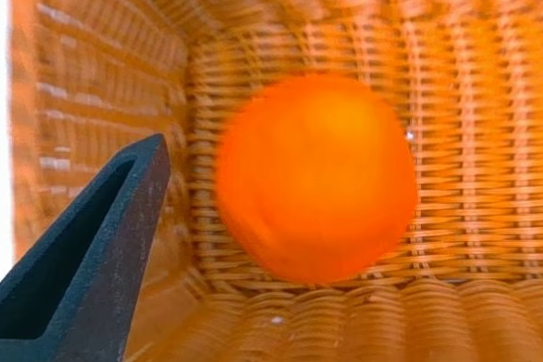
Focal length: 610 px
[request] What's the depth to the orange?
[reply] Roughly 19.9 cm
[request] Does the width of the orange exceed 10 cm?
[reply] No
